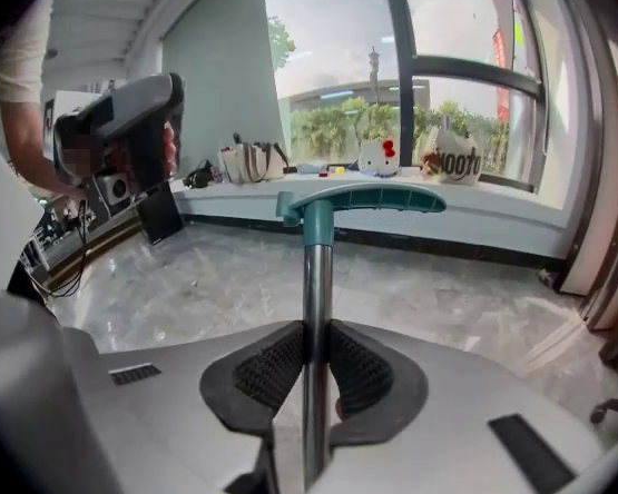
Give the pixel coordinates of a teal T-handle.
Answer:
(359,201)

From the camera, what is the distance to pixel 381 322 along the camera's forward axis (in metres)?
0.566

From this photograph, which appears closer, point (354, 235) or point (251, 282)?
point (251, 282)

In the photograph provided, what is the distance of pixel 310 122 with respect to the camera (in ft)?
3.526

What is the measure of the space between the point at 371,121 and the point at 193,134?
1831 mm

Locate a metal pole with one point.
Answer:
(314, 317)

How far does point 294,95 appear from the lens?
98.7 centimetres

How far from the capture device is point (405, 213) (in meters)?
0.794

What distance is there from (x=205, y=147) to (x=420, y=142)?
76.15 inches

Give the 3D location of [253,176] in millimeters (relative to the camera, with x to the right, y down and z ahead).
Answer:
(-387, -482, 1075)

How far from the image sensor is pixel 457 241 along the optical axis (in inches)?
28.84

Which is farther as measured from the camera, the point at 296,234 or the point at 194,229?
the point at 194,229

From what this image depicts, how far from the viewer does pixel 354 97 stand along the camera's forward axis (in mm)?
852

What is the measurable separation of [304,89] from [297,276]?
129.7cm

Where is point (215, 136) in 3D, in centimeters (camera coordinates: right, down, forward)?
(-92.5, -105.9, 133.5)

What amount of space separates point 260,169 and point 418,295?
1.177 metres

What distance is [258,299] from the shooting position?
0.737 m

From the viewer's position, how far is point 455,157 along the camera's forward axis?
0.556 meters

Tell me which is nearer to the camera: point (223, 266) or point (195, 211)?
point (223, 266)
